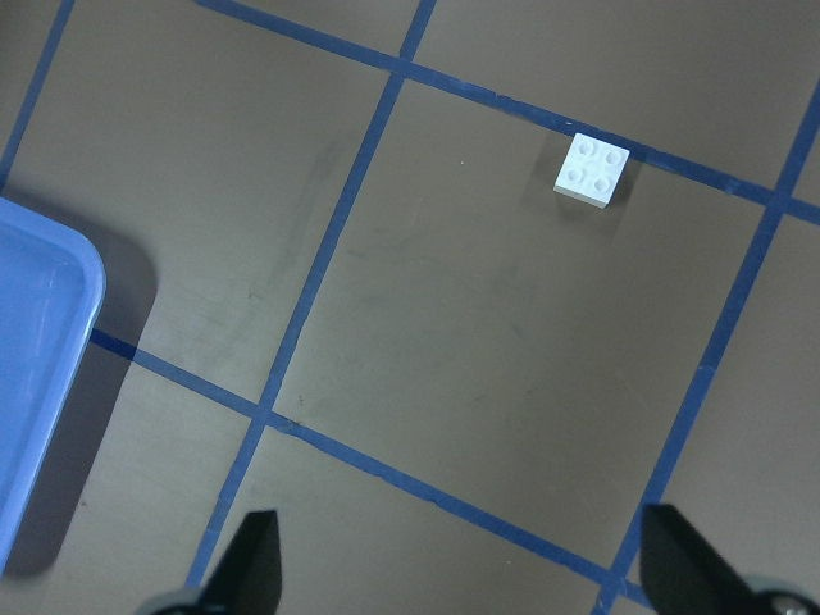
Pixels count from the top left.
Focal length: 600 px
How far in front of the tool tip does the block sit along the gripper's axis, ignoring sideways offset?
1: 0.116 metres
2: 0.191 metres
3: 0.312 metres
4: 0.512 metres
2: 0.191 metres
How far must I translate sideways so my jaws align with the block?
1: right: 0.088 metres
2: left: 0.088 metres
1: right: 0.088 metres
Up or down, in the image from the gripper's camera, to point the fingers at the block?
1: up
2: down
1: up
